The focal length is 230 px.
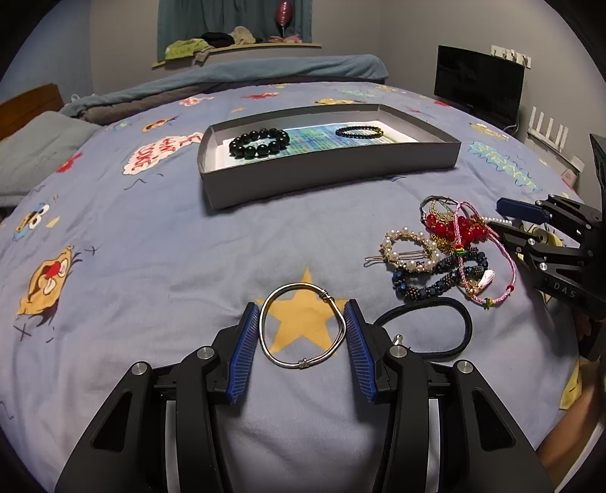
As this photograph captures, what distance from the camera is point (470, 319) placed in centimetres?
10.8

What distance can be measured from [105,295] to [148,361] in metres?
0.07

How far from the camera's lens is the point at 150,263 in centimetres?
14.5

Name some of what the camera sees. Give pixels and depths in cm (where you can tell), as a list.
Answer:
- large black bead bracelet (260, 142)
- blue bedspread (151, 235): 16.8 cm
- thin dark bead bracelet (359, 131)
- black hair tie (432, 330)

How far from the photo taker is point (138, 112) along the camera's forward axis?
29.11 inches

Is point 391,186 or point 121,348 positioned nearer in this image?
point 121,348

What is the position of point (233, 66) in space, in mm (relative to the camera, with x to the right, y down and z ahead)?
(-346, -910, 849)

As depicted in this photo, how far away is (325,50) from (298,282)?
2.60 meters

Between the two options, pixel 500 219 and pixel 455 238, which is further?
pixel 500 219

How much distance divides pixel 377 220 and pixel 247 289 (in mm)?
105

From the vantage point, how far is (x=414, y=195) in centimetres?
19.0

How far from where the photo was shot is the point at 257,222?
17.3 cm

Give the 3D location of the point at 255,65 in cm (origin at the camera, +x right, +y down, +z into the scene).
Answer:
(-23.9, -92.6, 88.1)

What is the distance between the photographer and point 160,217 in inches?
7.36

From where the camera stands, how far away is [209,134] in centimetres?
28.4

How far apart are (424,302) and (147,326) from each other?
16.1 cm

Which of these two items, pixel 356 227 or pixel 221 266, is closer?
pixel 221 266

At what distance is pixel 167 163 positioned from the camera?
274mm
